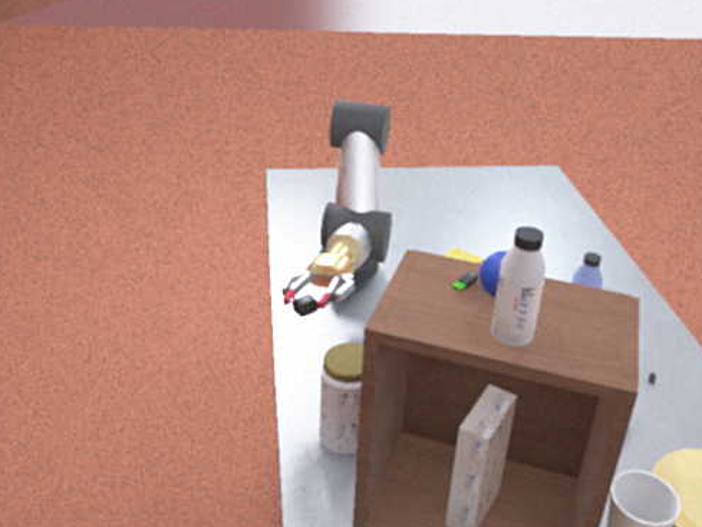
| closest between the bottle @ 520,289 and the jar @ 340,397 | The bottle |
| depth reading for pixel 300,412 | 47 inches |
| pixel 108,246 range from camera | 112 inches |
